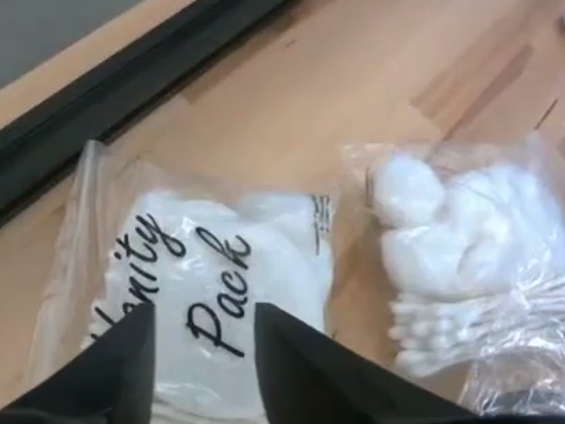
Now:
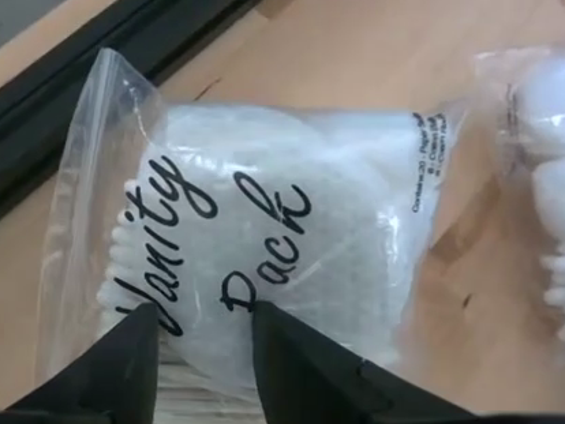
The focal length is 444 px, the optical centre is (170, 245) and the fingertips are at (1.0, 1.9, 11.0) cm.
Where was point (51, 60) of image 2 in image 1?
[18, 126]
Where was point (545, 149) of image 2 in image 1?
[389, 220]
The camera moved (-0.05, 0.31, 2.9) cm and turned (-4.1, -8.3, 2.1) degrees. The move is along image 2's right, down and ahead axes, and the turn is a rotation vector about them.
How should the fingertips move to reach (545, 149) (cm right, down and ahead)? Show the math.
In image 1: (389, 220)
Lens distortion: small
Corrected for the turn = (389, 220) rotated by (4.1, 8.3, -2.1) degrees = (476, 174)
Parallax in x = 476 - 545 = -69 px
Pixels from centre = 476 - 170 = 306 px
Depth = (focal length × move right - pixels from centre × move ahead) / parallax = (444 × (-0.05) - 306 × 2.9) / (-69) = (-22.2 - 887.4) / (-69) = -909.6 / (-69) = 13.2 cm
Right of the camera ≈ 11.3 cm
Down from the camera ≈ -2.9 cm
Offset = (right, down, depth) - fingertips = (11.3, -2.9, 13.2) - (1.0, 1.9, 11.0) = (10.3, -4.8, 2.2) cm
Is that point where the fingertips would close? no
